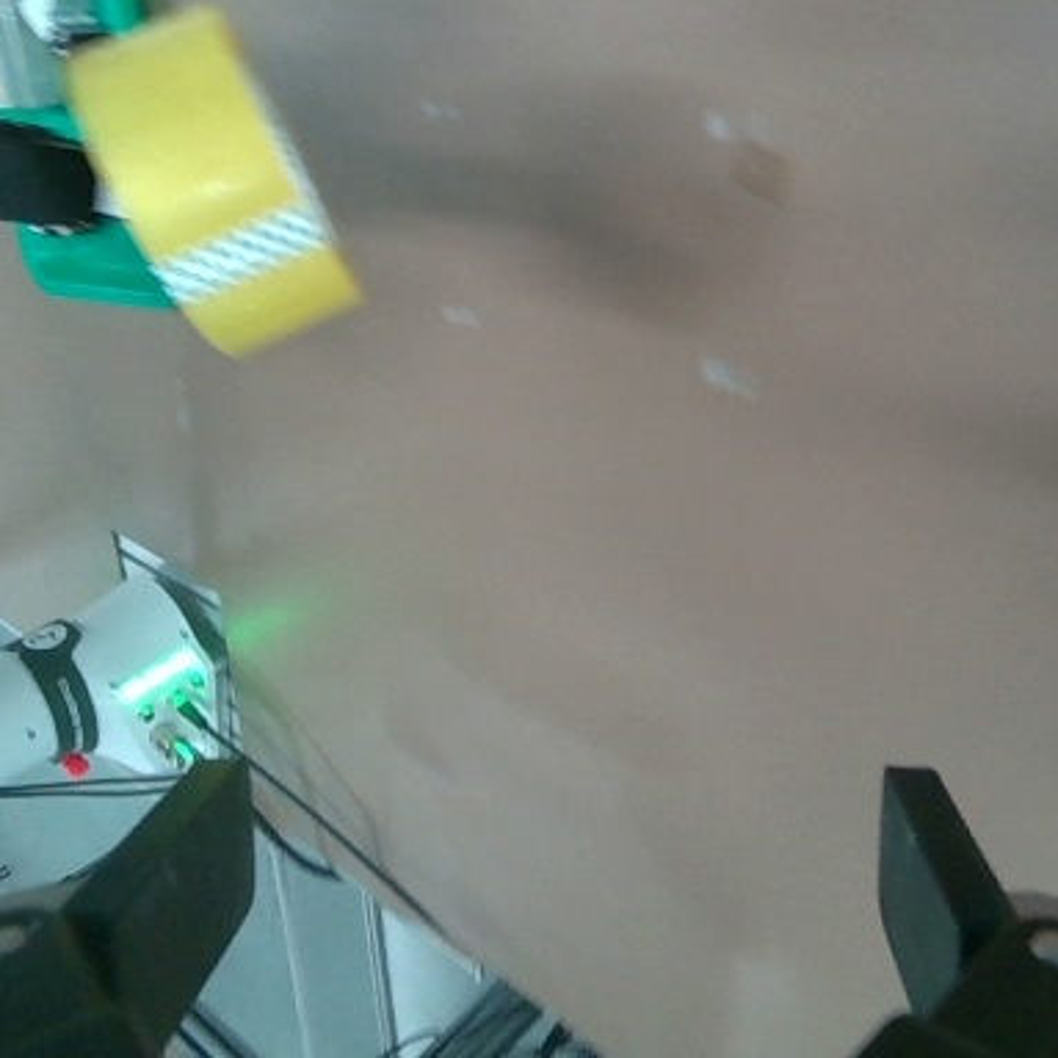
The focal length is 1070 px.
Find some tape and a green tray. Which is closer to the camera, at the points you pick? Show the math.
Tape: at (194, 158), depth ≈ 29.2 cm
Green tray: at (98, 269), depth ≈ 94.8 cm
Compare the depths: 29.2 < 94.8
Answer: tape
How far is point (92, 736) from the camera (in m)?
1.010
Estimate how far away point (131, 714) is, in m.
1.024
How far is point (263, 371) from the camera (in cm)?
85.8
